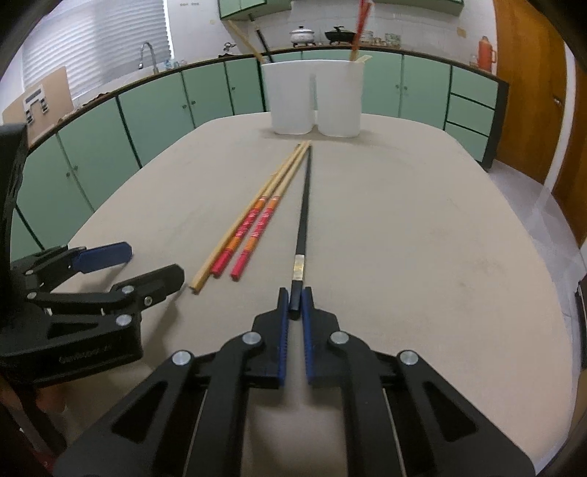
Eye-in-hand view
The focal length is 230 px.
Question: How far off is pixel (281, 201) from whoever took this picture? Reply in plain English.
Answer: Roughly 205 millimetres from the viewpoint.

Question: Given pixel (131, 139) and pixel (323, 428), return the one closer to the camera. Reply in plain English.
Answer: Going with pixel (323, 428).

Question: How much distance separates the camera from pixel (445, 209)? Reply in plain English.
Answer: Maybe 180 millimetres.

Question: How far away from the viewer does pixel (226, 219) sit? Reply in plain English.
Answer: About 193 millimetres from the camera.

Question: So how far away from us is pixel (426, 318) in this picture? Reply in plain English.
Answer: The camera is 113 millimetres from pixel (426, 318).

Question: What is the distance between the camera and pixel (393, 96)? Reply in plain English.
Answer: The camera is 1317 millimetres from pixel (393, 96).

